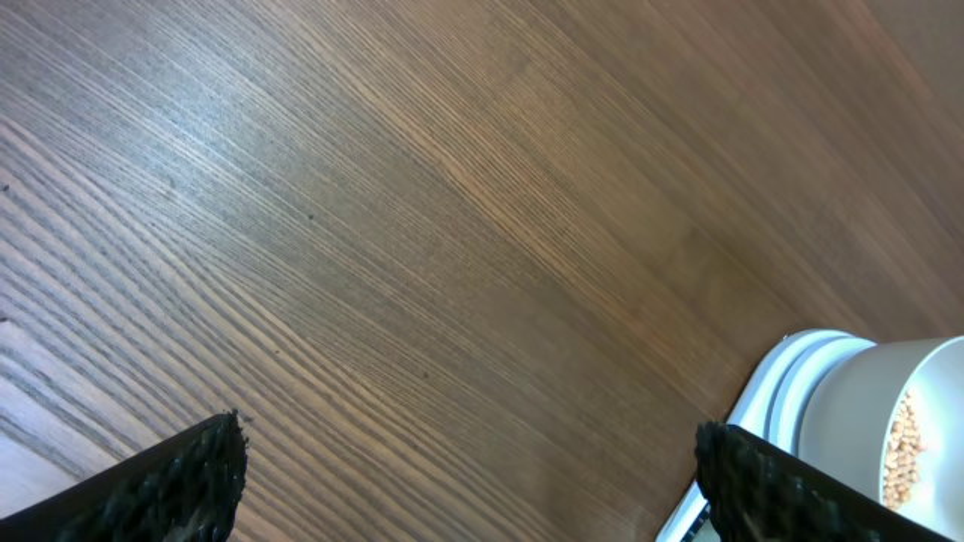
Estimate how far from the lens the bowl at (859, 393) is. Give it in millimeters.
287
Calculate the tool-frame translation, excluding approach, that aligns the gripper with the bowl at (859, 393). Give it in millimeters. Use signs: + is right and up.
[224, -119]
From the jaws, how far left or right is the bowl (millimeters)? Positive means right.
224
